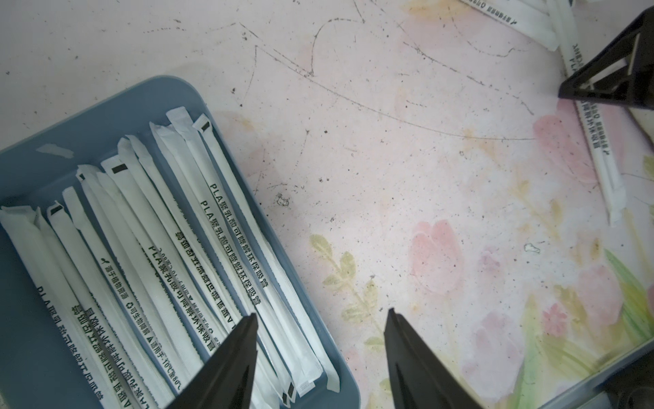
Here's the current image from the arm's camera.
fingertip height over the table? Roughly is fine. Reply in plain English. The tool tip's height over the table is 106 mm.
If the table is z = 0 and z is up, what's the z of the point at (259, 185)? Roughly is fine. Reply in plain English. The point at (259, 185) is 0 mm above the table.
